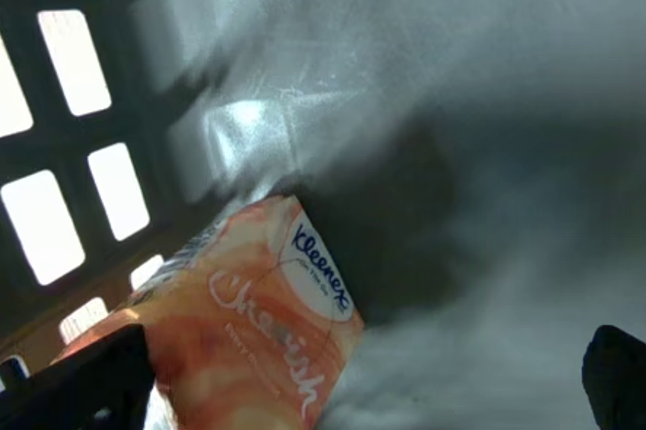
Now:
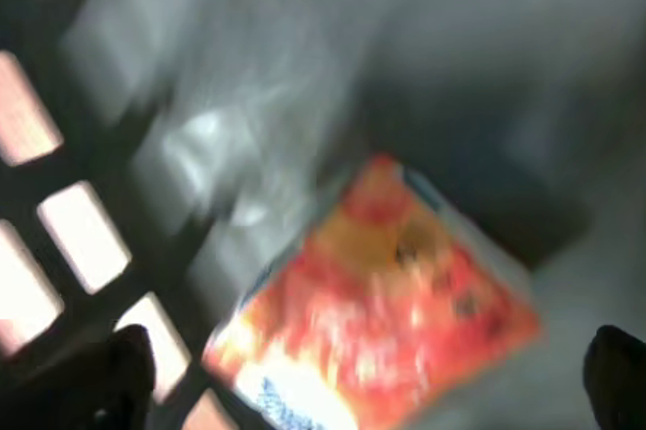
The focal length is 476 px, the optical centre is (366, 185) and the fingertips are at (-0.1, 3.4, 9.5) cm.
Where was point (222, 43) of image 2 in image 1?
[282, 42]
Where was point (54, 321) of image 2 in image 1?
[81, 264]
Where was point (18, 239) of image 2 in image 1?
[60, 190]
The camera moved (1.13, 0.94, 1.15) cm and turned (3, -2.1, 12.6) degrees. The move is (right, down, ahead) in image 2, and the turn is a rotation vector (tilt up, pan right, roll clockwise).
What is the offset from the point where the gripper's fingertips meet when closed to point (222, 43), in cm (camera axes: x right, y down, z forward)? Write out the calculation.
In image 1: (282, 42)
Lens distortion: small
Corrected for the turn = (282, 42) rotated by (-3, 2.1, -12.6) degrees = (275, 89)
Disparity in x = 275 - 222 = 53 px
Pixels from centre = 275 - 366 = -91 px
Depth = (focal length * move right - pixels from centre * move ahead) / disparity = (476 * 1.13 - (-91) * 1.15) / 53 = (537.88 - (-104.65)) / 53 = 642.53 / 53 = 12.1 cm
Right of the camera = (x - centre x) * depth / focal length = (222 - 366) * 12.1 / 476 = -3.7 cm
Down from the camera = (y - centre y) * depth / focal length = (43 - 185) * 12.1 / 476 = -3.6 cm
From the fingertips = (right, down, depth) - fingertips = (-3.7, -3.6, 12.1) - (-0.1, 3.4, 9.5) = (-3.6, -7.0, 2.6) cm
Is that point where the fingertips would close? no
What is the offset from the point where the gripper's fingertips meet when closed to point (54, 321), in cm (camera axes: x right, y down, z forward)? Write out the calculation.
In image 1: (81, 264)
Lens distortion: small
Corrected for the turn = (81, 264) rotated by (-3, 2.1, -12.6) degrees = (127, 346)
Disparity in x = 127 - 54 = 73 px
Pixels from centre = 127 - 366 = -239 px
Depth = (focal length * move right - pixels from centre * move ahead) / disparity = (476 * 1.13 - (-239) * 1.15) / 73 = (537.88 - (-274.85)) / 73 = 812.73 / 73 = 11.1 cm
Right of the camera = (x - centre x) * depth / focal length = (54 - 366) * 11.1 / 476 = -7.3 cm
Down from the camera = (y - centre y) * depth / focal length = (321 - 185) * 11.1 / 476 = 3.2 cm
From the fingertips = (right, down, depth) - fingertips = (-7.3, 3.2, 11.1) - (-0.1, 3.4, 9.5) = (-7.2, -0.2, 1.6) cm
Is that point where the fingertips would close? no
